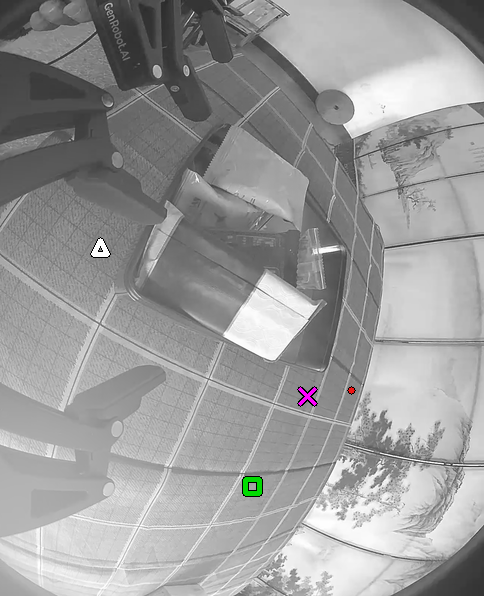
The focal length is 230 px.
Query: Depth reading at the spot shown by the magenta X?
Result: 11.9 inches
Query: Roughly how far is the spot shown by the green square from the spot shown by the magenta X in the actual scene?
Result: 6.3 inches
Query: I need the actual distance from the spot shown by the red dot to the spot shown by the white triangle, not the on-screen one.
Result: 20.1 inches
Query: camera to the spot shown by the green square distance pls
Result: 9.2 inches
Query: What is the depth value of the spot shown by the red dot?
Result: 16.1 inches
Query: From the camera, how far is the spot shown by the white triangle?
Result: 6.0 inches
